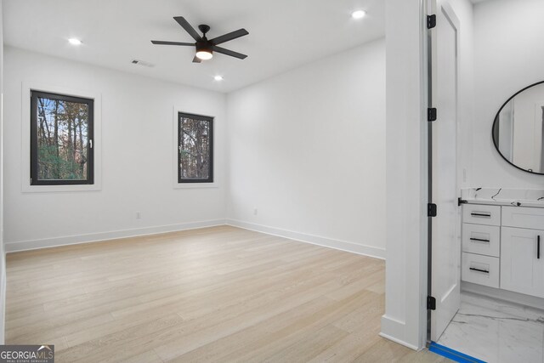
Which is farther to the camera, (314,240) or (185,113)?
(185,113)

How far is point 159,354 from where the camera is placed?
5.84ft

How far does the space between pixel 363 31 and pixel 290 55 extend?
3.68 feet

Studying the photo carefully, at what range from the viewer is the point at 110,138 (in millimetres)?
4891

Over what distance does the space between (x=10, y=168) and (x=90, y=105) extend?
1.42 m

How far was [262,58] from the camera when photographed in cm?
447

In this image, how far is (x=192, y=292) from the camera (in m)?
2.73

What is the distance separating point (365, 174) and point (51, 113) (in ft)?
15.4

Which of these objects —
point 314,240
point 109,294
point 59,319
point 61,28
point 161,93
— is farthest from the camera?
point 161,93

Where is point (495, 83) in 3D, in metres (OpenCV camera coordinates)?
(2.23, -0.97, 2.98)

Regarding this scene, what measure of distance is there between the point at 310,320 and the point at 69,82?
481cm

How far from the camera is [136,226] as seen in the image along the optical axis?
518cm

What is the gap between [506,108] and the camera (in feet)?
9.53

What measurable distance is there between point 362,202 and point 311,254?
0.97 metres

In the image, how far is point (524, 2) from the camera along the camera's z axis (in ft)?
9.36

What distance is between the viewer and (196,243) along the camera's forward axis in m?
4.64

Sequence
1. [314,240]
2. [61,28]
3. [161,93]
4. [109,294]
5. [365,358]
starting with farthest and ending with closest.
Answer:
1. [161,93]
2. [314,240]
3. [61,28]
4. [109,294]
5. [365,358]

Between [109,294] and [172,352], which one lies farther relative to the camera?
[109,294]

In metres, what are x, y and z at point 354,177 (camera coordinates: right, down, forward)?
(1.12, -0.06, 4.09)

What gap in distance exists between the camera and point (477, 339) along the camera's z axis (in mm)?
1963

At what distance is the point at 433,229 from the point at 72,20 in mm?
4187

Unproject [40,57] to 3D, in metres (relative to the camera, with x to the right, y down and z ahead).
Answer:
(-3.31, -1.77, 4.27)

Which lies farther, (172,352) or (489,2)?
(489,2)
